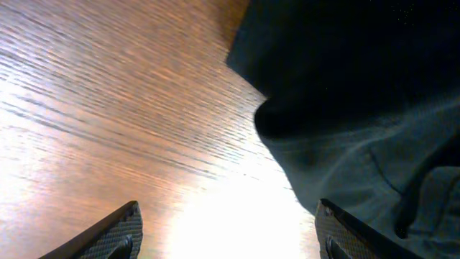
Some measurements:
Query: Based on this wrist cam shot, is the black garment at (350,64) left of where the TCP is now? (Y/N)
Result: N
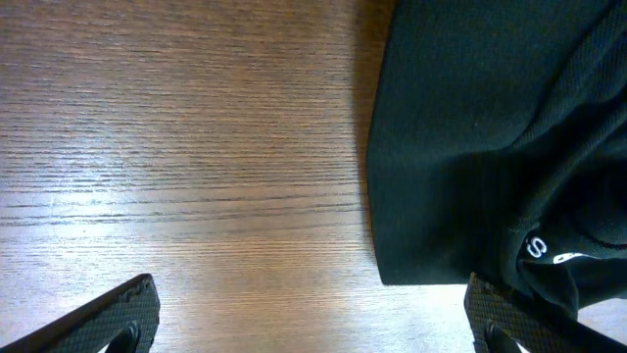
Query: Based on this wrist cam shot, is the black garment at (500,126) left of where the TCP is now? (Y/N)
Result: N
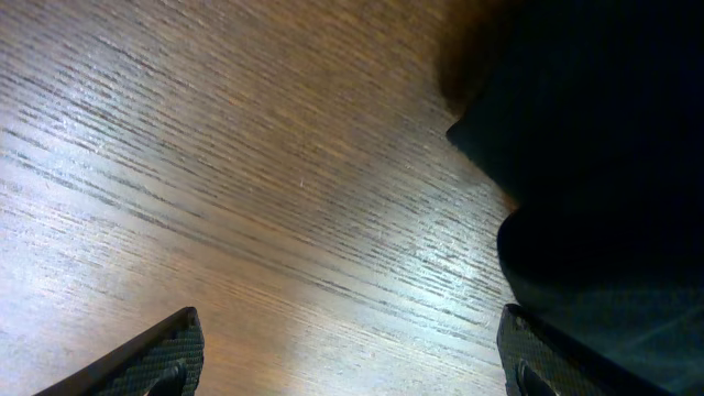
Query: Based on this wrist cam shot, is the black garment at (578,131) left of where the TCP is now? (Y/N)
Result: N
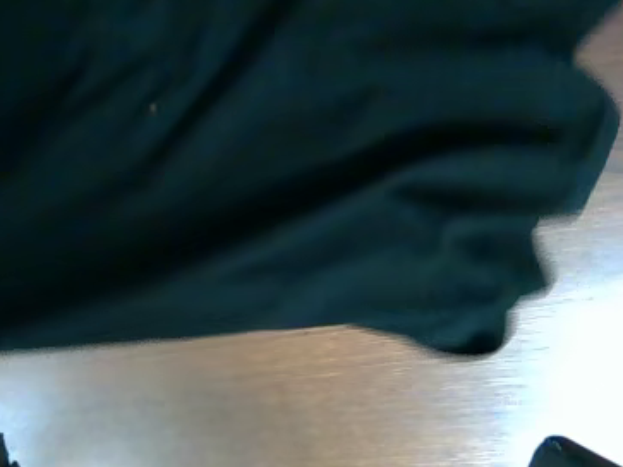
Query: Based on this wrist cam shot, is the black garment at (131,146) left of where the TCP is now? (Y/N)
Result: Y
